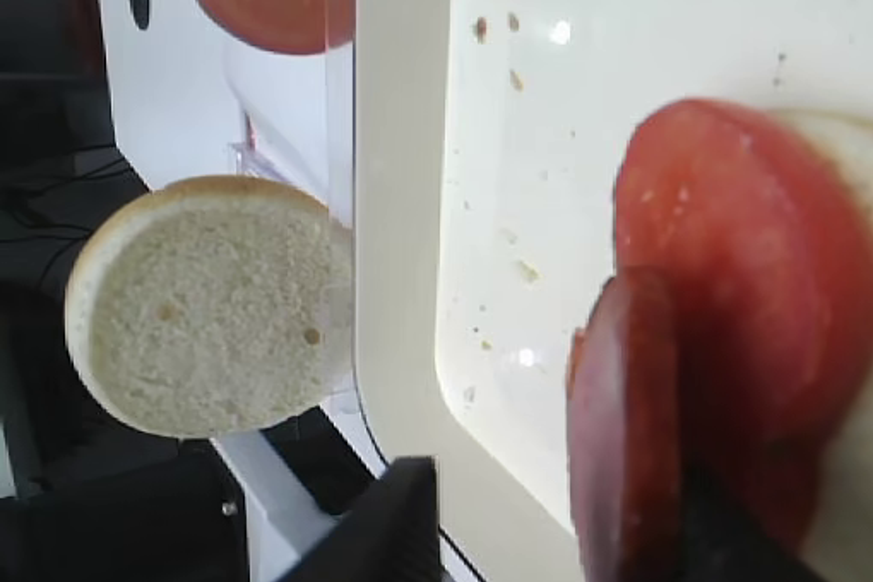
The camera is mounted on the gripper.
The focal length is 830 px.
How does the arm need to move the fingertips, in the gripper frame, to reach the meat patty located at (625, 457) (mm)? No need to be exact. Just the number. Count right and up and forward as positive.
Answer:
[9, 17, -9]
